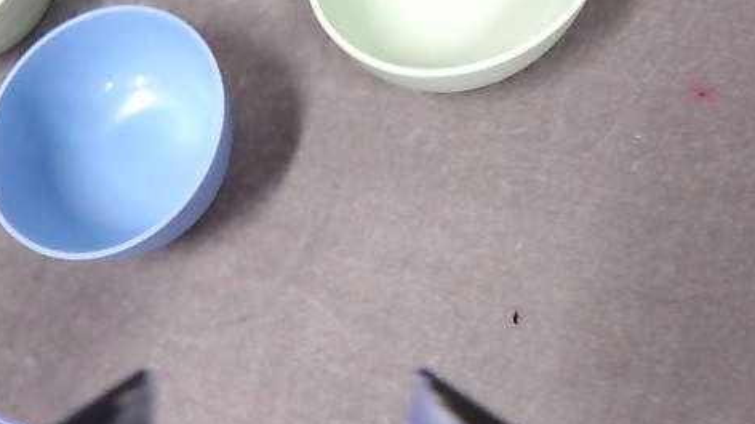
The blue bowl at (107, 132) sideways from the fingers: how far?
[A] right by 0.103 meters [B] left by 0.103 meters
B
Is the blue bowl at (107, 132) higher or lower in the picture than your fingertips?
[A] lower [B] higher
B
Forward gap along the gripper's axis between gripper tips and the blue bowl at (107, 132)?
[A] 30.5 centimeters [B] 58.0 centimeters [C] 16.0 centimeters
A
